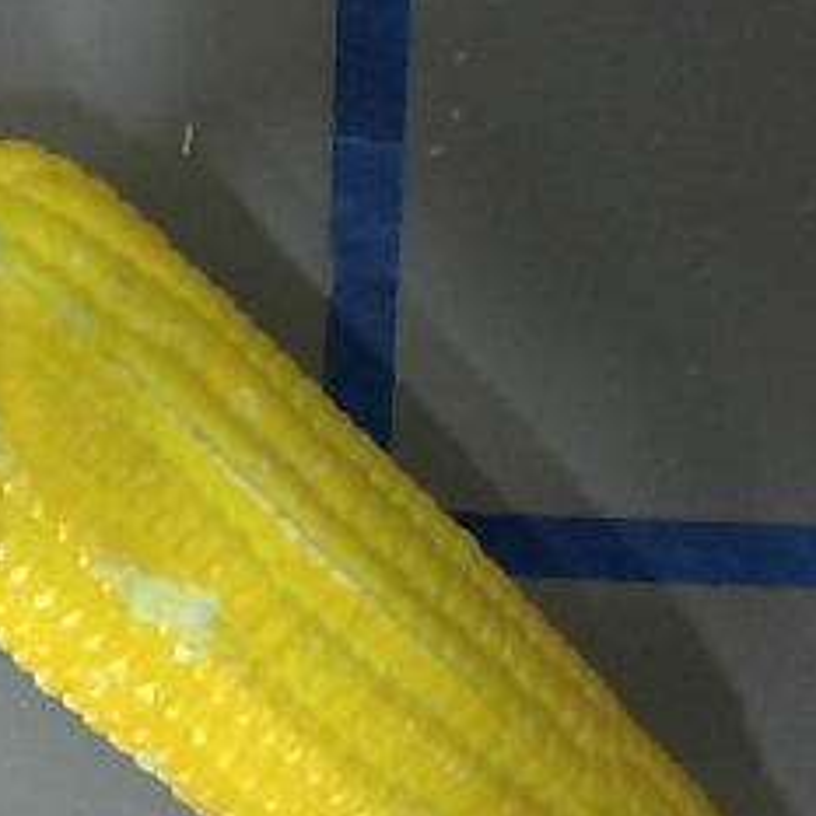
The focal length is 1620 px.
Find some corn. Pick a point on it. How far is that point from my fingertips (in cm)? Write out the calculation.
Where the fingertips would meet: at (342, 795), depth ≈ 16.0 cm
Corn: at (47, 415), depth ≈ 18.4 cm
Ahead = object depth − fingertip depth = 18.4 − 16.0 = 2.4 cm
Right of the fingertips ≈ -3.2 cm
Down from the fingertips ≈ -3.5 cm
Total distance = √(ahead² + right² + down²) = √(2.4² + (-3.2)² + (-3.5)²) = 5.3 cm
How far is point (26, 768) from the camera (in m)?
0.249
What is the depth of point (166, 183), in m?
0.226
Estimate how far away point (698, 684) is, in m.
0.240
